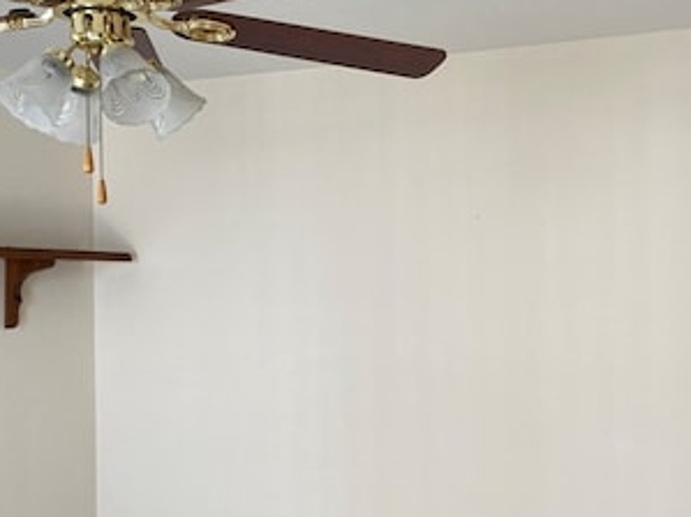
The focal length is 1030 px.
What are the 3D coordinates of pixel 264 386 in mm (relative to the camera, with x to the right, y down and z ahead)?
(-283, 453, 3644)

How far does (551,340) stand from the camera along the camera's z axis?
10.3ft

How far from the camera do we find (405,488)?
3.38 meters

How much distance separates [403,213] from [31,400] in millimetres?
1503

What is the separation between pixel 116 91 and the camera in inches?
70.7

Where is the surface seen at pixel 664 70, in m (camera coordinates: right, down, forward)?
(0.94, -0.55, 3.02)

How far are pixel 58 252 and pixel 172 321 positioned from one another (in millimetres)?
497

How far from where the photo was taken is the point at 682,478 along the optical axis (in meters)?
2.96

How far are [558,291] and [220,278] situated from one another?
4.11 ft

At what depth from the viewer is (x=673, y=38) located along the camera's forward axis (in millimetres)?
3017

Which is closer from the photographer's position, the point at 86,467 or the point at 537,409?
the point at 537,409

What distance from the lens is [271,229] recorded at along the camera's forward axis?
144 inches

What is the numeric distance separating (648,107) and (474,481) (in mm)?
1275

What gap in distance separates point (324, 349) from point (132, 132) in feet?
3.82

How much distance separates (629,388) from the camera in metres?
3.03

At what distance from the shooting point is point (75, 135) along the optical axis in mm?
1819

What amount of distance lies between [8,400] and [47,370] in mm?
203

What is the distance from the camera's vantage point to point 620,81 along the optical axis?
3.08 metres

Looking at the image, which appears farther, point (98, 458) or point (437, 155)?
point (98, 458)

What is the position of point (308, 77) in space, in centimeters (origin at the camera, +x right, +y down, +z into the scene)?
(-12, -62, 359)
